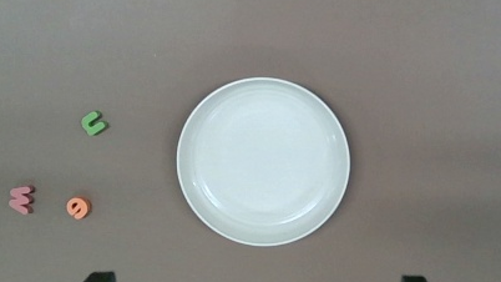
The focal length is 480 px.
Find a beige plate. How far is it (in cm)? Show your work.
Position in the image: (263, 162)
Edge pixels: (176, 162), (350, 162)
Size in pixels = 350 - 176 = 174 px
Real size ~ 20.0 cm
Distance = focal length * real size / size in pixels = 480 * 20.0 / 174 = 55.2 cm
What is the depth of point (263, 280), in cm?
59.8
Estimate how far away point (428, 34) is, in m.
0.548
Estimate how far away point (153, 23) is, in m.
0.556
